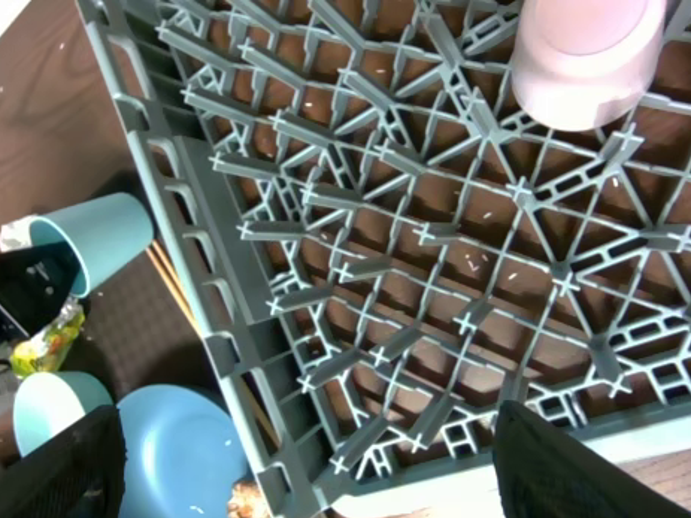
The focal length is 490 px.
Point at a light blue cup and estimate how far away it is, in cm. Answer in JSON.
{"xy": [103, 226], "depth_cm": 40.4}
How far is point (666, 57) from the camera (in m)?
0.280
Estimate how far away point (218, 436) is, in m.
0.443
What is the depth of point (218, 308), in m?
0.357
